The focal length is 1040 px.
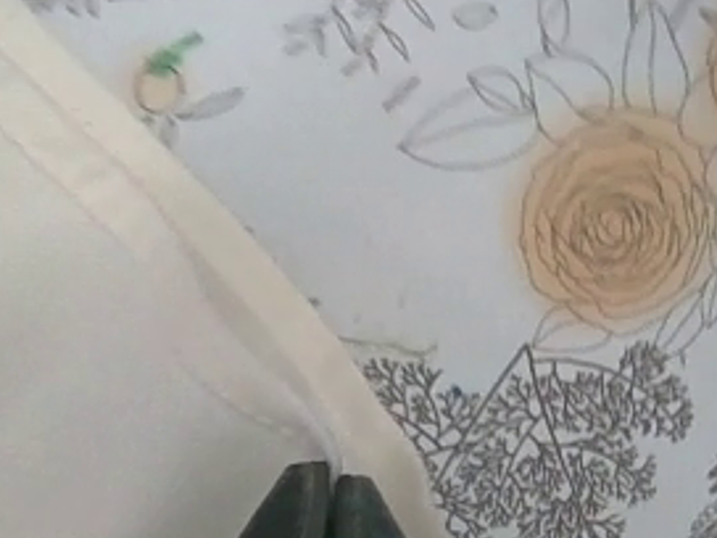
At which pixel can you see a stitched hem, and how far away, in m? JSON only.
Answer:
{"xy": [19, 72], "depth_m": 0.178}

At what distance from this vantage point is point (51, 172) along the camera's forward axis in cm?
18.1

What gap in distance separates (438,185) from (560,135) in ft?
0.08

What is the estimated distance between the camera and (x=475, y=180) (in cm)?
19.5

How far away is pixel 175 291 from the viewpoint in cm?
18.6

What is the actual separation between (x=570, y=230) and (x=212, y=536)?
9.0 centimetres

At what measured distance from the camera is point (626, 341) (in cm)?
20.5

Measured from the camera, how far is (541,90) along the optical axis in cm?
19.4

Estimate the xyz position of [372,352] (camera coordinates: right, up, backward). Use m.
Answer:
(0.003, -0.016, -0.196)

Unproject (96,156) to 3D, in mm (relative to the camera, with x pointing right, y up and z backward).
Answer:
(-46, 19, -182)

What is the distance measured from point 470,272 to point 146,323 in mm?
61

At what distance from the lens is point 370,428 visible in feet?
0.64

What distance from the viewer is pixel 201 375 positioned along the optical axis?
18.9cm

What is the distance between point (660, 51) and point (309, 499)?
0.12 meters

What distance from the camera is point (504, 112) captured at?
19.3 centimetres
